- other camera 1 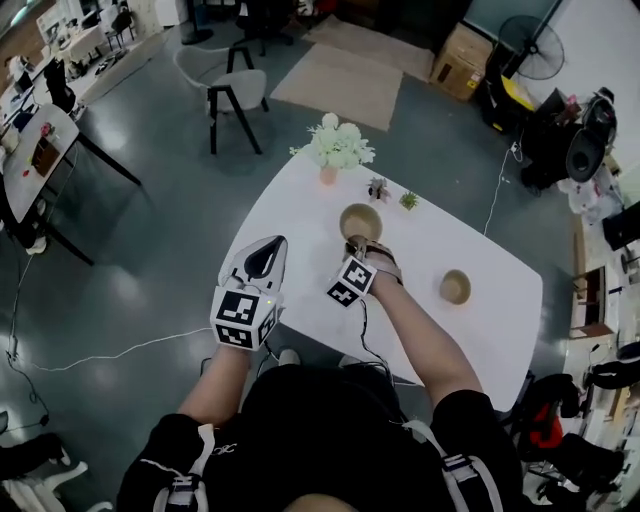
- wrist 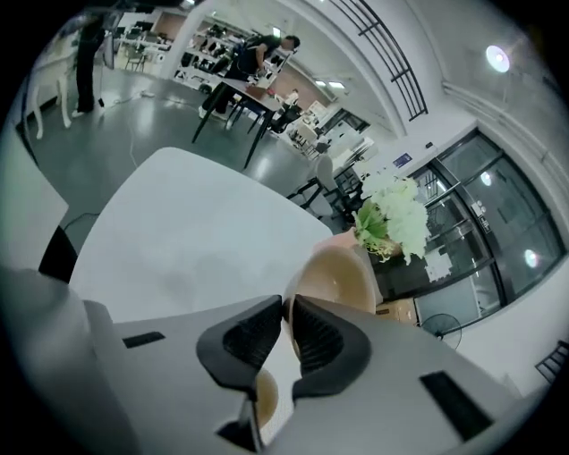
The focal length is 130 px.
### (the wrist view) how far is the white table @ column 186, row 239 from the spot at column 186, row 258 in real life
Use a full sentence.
As the crow flies, the spot at column 186, row 258 to the white table @ column 186, row 239 is 3.6 centimetres.

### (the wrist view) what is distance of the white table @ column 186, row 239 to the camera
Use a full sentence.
Relative to the camera, the white table @ column 186, row 239 sits at a depth of 21.6 centimetres.

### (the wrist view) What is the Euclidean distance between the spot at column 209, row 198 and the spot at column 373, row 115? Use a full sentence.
The actual distance between the spot at column 209, row 198 and the spot at column 373, row 115 is close to 652.8 centimetres.

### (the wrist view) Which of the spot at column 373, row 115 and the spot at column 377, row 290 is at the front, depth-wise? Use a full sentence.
Of the spot at column 373, row 115 and the spot at column 377, row 290, the one in front from the camera's view is the spot at column 377, row 290.

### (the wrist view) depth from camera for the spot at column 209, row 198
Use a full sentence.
The estimated depth of the spot at column 209, row 198 from the camera is 28.2 centimetres.

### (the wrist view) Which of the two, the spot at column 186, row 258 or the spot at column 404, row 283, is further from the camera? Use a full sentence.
Between the spot at column 186, row 258 and the spot at column 404, row 283, the one lying at greater depth is the spot at column 404, row 283.

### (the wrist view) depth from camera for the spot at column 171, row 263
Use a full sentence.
Along the camera's viewing axis, the spot at column 171, row 263 is 18.3 centimetres out.

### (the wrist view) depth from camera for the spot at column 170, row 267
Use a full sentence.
The z-distance from the camera to the spot at column 170, row 267 is 17.9 centimetres.

